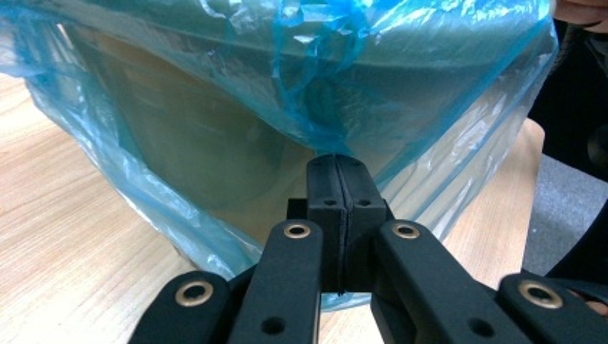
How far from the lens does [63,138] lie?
0.281 meters

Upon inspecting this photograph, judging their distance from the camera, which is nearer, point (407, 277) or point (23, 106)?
point (407, 277)

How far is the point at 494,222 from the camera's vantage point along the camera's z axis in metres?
0.302

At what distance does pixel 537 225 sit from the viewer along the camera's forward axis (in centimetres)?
119.6

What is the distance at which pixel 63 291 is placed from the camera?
0.654 ft

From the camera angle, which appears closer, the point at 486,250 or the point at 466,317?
the point at 466,317

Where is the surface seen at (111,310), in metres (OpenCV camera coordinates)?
(-0.123, 0.088, 0.197)

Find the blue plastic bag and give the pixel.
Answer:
(400, 122)

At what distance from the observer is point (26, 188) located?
0.243 m

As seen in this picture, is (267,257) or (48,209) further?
(48,209)

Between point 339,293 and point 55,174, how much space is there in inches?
10.89

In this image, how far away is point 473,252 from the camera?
273 millimetres

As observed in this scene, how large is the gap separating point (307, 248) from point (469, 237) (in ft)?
0.880

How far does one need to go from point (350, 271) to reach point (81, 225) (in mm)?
231

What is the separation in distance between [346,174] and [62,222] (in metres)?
0.235

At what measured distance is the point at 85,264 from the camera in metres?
0.212

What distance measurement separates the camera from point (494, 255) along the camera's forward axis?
27.5 centimetres

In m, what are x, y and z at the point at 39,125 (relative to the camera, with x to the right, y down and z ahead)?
(-0.246, -0.044, 0.287)
